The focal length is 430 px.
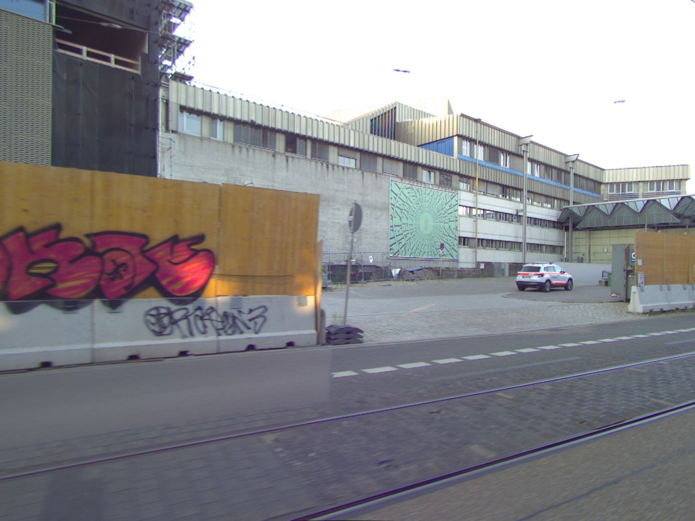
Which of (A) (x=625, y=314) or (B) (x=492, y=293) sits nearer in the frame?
(A) (x=625, y=314)

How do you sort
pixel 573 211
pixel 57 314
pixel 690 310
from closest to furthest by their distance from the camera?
1. pixel 57 314
2. pixel 690 310
3. pixel 573 211

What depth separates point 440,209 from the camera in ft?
133

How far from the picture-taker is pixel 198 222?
770 cm

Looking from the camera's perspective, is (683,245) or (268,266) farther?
(683,245)

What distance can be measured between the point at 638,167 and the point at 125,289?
7369 centimetres

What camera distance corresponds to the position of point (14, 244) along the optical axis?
252 inches

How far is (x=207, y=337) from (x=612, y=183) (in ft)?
235

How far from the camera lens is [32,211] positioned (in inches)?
256

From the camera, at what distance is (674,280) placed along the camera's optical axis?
58.7ft

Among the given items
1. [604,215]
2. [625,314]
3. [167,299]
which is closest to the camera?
[167,299]

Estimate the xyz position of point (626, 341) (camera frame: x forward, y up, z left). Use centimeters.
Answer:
(901, -164, -587)

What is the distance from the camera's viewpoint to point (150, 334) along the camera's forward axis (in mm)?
7317

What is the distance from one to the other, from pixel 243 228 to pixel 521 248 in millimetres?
45805

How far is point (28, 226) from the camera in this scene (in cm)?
646

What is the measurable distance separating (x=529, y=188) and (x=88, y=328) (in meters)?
52.4

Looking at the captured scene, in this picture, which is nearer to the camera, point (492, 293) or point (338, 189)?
point (492, 293)

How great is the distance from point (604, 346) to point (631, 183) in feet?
222

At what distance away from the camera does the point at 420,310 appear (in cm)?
1393

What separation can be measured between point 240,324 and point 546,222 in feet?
180

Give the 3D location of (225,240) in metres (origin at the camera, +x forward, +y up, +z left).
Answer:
(7.97, 0.36, 2.28)

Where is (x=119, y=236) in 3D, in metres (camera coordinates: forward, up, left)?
(7.09, 0.38, 3.79)

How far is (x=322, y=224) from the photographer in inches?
1262
